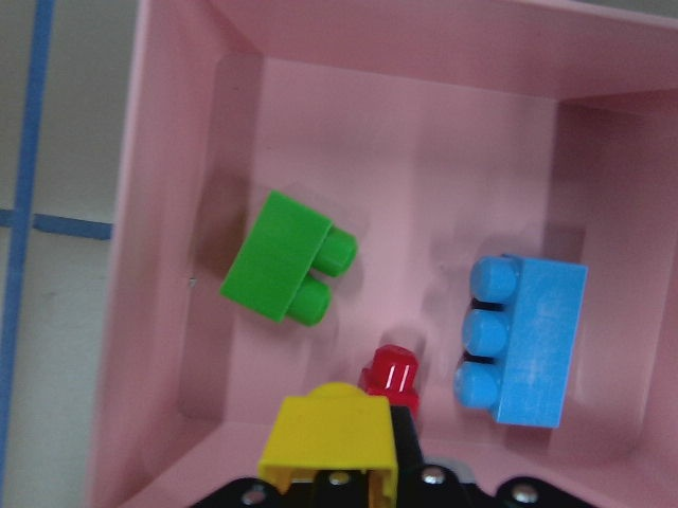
- How far is point (364,486) located from the yellow block at (332,436)? Don't guess: give "null" if it isn't shown.
- Approximately 2.2 cm
